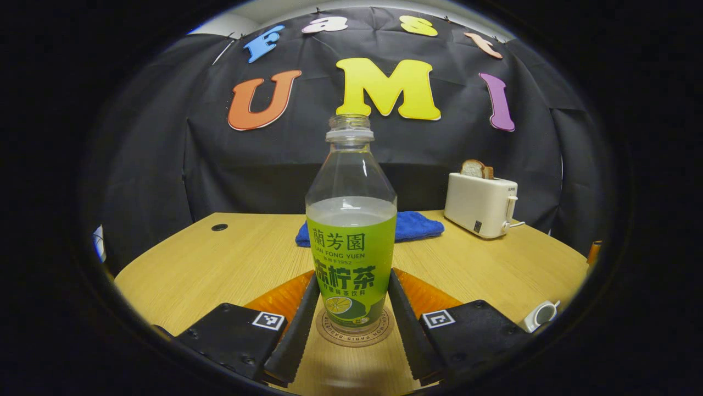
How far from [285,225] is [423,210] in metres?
0.429

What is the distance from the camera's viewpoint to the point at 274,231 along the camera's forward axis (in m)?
0.409

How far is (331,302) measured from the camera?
11.4 cm

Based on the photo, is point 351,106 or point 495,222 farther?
point 351,106

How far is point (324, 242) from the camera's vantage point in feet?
0.322

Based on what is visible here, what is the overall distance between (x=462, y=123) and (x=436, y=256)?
51.8cm

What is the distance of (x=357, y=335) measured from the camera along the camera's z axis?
123 mm

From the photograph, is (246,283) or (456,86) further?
(456,86)

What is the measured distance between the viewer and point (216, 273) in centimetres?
20.8

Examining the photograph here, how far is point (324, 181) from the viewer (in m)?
0.103

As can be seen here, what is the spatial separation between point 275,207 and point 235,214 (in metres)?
0.167

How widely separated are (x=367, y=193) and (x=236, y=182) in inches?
23.51

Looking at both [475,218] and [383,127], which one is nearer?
[475,218]

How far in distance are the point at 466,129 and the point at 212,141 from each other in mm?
946

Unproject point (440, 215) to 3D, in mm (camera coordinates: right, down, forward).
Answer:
(279, 47, 501)

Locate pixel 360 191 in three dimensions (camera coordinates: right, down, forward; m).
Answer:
(0.005, -0.007, 0.099)

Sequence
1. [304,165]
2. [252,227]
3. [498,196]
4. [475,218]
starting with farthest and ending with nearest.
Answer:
[304,165], [252,227], [475,218], [498,196]

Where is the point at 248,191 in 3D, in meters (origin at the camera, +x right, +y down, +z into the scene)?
(-0.355, -0.041, 0.532)

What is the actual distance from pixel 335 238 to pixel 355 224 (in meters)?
0.015

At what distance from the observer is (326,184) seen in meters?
0.101

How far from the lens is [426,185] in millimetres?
519

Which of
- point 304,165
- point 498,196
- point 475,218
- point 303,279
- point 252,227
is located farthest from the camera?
point 304,165

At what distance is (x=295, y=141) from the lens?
1.618 feet
